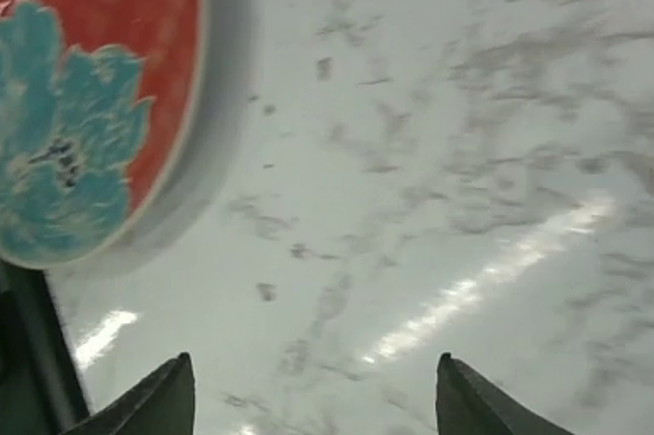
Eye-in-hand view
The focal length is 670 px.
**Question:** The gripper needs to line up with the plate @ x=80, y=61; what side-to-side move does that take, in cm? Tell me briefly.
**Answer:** About 13.7 centimeters to the left.

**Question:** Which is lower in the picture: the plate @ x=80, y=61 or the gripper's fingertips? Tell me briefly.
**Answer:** In the picture, the gripper's fingertips appear lower than the plate @ x=80, y=61.

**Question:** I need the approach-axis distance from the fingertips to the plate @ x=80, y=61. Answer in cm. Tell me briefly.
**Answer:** It's 26.5 centimeters.

